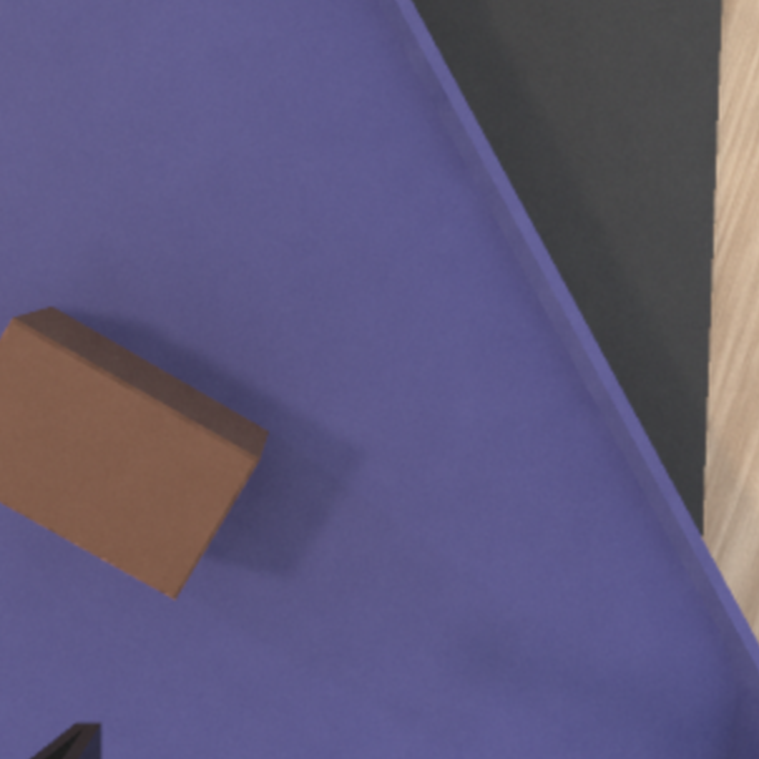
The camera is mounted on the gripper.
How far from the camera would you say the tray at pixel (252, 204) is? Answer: 206 millimeters
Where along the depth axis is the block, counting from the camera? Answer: 180 millimeters
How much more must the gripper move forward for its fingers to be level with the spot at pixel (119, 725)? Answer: 74 millimeters
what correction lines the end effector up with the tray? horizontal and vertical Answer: 39 millimeters to the left; 71 millimeters up
